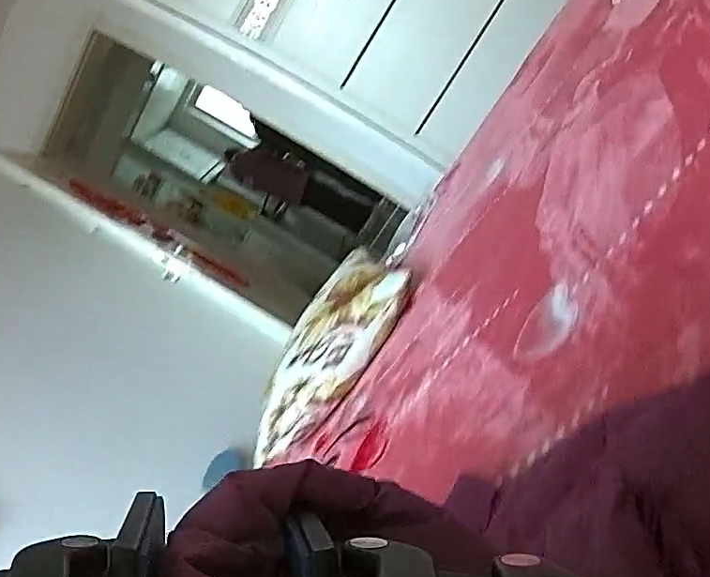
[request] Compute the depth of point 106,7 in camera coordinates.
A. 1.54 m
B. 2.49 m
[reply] B.
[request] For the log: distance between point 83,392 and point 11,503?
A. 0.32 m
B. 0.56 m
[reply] B.
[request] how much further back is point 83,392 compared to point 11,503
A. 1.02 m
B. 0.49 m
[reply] B.
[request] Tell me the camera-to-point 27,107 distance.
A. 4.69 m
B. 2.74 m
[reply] B.
